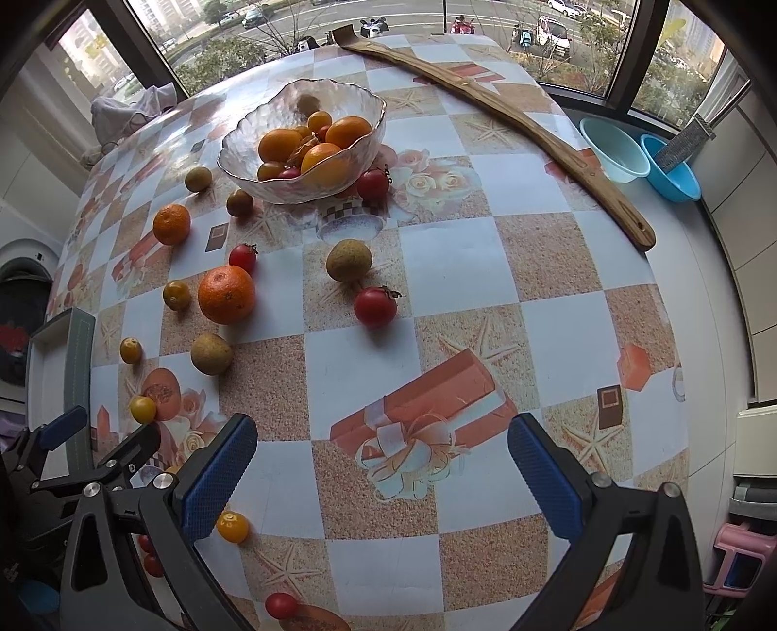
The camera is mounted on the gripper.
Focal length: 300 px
Which would hide a smaller part of the camera image when carried close to the lens, the red tomato at (373, 305) or the box at (408, 439)?
The red tomato
If a robot planned a grasp for the red tomato at (373, 305) assuming it was the size of the box at (408, 439), would it underestimate or overestimate the object's width?
Overestimate
